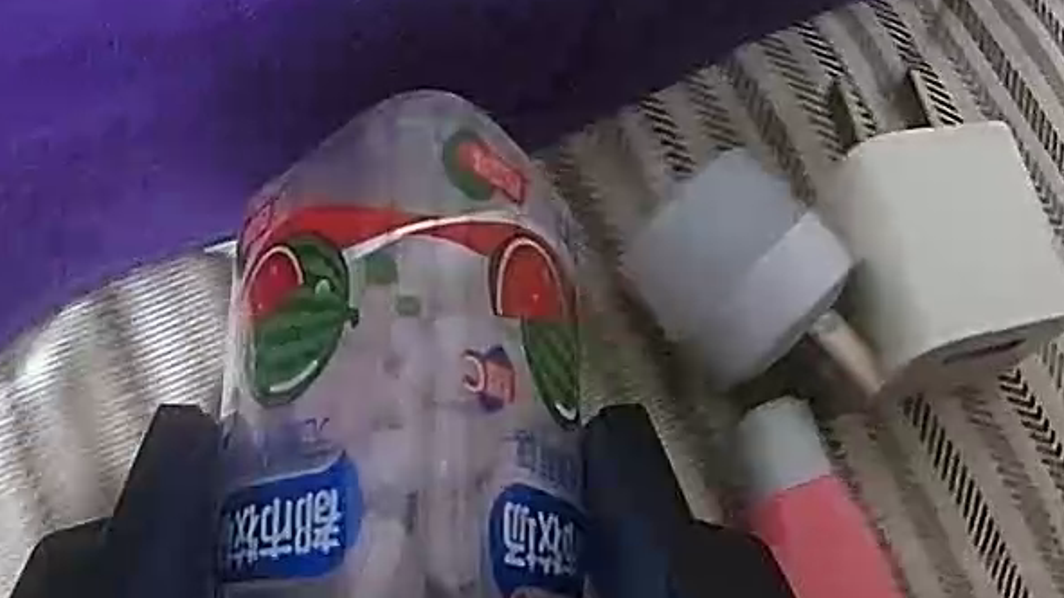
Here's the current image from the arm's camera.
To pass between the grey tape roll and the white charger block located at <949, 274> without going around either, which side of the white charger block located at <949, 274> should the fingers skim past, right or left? left
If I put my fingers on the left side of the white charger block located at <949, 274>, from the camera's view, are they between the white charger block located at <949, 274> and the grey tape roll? yes
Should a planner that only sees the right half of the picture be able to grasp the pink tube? yes
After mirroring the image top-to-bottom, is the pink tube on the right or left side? right
